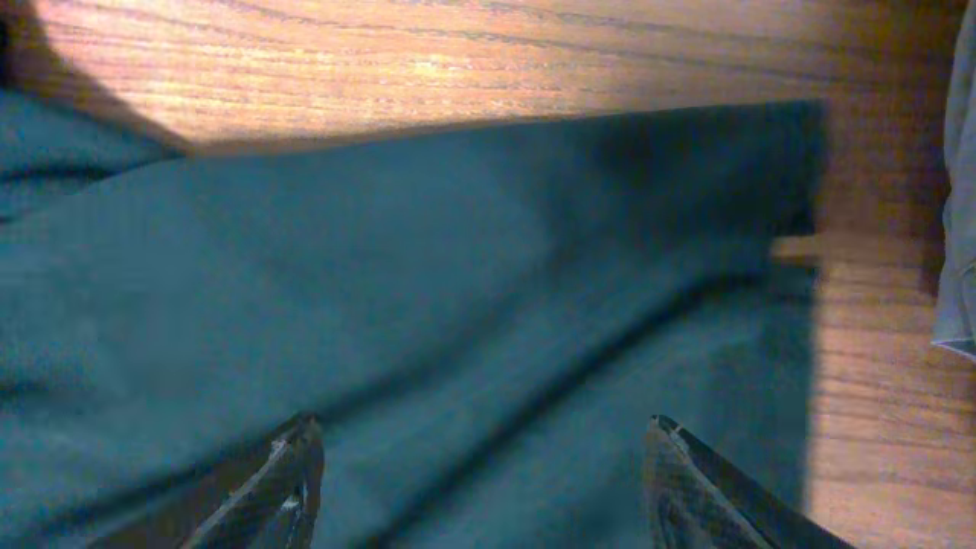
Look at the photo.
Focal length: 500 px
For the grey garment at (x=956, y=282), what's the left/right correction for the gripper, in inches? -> Estimate: 5.1 inches to the right.
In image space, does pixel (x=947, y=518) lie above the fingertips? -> No.
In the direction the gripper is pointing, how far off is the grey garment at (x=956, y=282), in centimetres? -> That'd be 5.0 centimetres.
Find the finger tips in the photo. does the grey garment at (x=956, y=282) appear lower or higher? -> The grey garment at (x=956, y=282) is higher in the photo.
